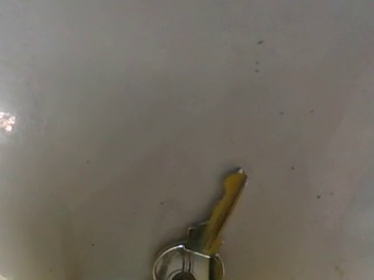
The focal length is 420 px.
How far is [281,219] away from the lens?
8.1cm

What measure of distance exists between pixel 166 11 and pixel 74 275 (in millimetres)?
55

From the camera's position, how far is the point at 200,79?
0.225 ft

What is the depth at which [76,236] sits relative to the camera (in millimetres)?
80

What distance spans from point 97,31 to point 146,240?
0.133 ft

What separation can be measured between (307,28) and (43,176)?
0.051m

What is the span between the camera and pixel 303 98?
7.1 centimetres

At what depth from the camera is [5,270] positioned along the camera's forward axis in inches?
3.24

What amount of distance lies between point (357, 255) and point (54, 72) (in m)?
0.068

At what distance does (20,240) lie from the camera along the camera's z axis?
3.13 inches

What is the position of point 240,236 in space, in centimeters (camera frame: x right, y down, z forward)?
(1.0, 1.9, 8.2)

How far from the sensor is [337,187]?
0.258ft

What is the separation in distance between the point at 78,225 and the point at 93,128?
21 mm

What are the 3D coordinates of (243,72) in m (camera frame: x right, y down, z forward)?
(0.009, -0.011, 0.069)

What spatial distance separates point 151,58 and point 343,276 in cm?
5.9

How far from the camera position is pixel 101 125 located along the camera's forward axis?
7.1 cm

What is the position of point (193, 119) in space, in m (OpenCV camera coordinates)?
(0.001, -0.003, 0.071)

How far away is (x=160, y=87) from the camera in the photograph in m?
0.069
